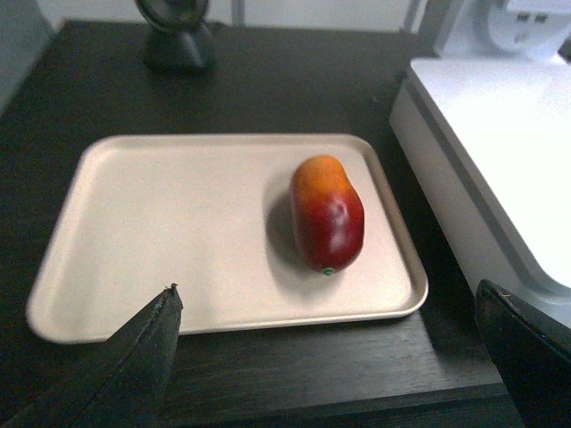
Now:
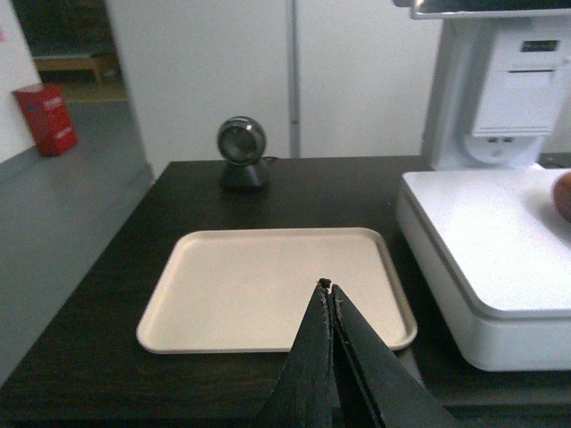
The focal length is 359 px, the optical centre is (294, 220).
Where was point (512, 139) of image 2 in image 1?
[546, 18]
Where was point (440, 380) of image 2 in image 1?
[457, 356]
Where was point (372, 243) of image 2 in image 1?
[360, 158]
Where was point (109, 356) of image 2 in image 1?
out of view
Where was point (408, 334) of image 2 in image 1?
[416, 296]
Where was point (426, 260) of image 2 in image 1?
[441, 192]
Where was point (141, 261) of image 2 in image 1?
[29, 184]
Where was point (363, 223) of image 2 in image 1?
[344, 125]
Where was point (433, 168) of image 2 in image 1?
[437, 53]
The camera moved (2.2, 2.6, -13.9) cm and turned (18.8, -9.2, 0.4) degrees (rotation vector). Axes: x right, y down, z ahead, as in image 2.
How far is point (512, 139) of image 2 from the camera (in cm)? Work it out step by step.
Match in image 1: (546, 18)
Lens distortion: small
With the camera's turn undone = (546, 18) rotated by (-18.8, 9.2, -0.4) degrees = (602, 136)
Parallax in x = 602 - 512 = 90 px
Pixels from centre = 602 - 294 = 308 px
Depth = (focal length * move right - pixels from centre * move ahead) / parallax = (359 * 2.2 - 308 * (-13.9)) / 90 = (789.8 - (-4281.2)) / 90 = 5071 / 90 = 56.3 cm
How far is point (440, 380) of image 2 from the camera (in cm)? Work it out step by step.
Match in image 1: (457, 356)
Lens distortion: small
With the camera's turn undone = (457, 356) rotated by (-18.8, 9.2, -0.4) degrees = (584, 542)
Parallax in y = 542 - 380 = 162 px
Pixels from centre = 542 - 220 = 322 px
Depth = (focal length * move down - pixels from centre * move ahead) / parallax = (359 * 2.6 - 322 * (-13.9)) / 162 = (933.4 - (-4475.8)) / 162 = 5409.2 / 162 = 33.4 cm
